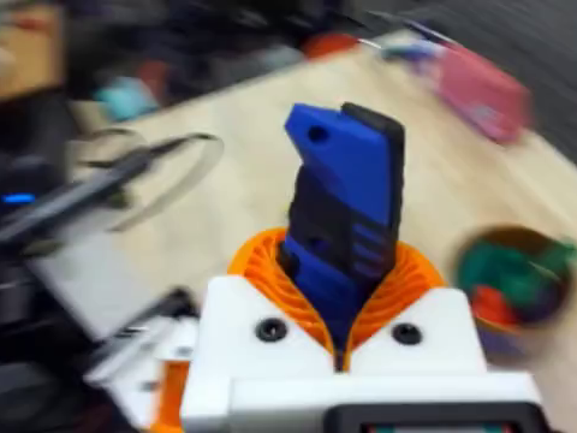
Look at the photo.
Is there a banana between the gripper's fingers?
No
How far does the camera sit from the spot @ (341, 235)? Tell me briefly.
That's 16.8 cm.
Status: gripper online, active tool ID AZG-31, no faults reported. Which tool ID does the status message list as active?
AZG-31
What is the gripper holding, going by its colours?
A blue and black object
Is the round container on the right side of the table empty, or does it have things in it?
It has things in it
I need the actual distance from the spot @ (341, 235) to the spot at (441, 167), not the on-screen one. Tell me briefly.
I'd say 60.3 cm.
